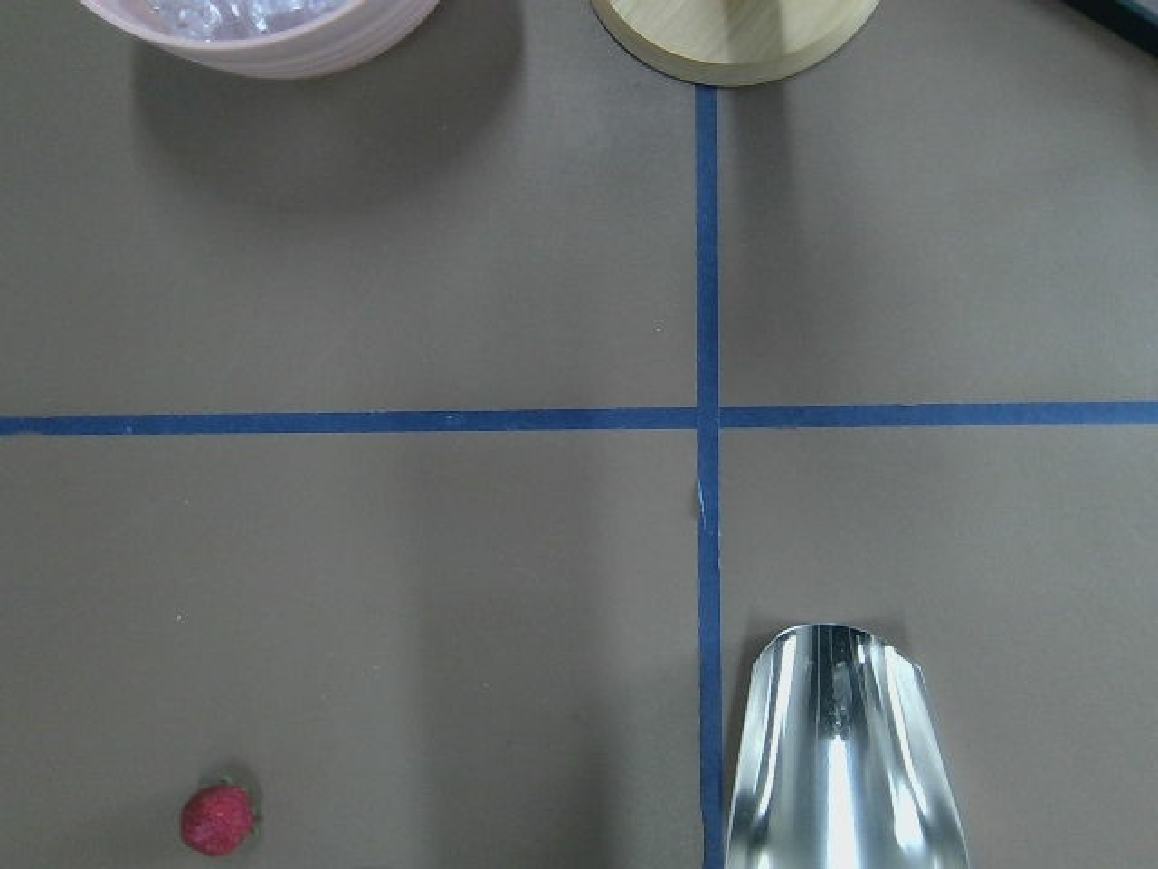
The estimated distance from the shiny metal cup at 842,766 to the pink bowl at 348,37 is 365 mm.
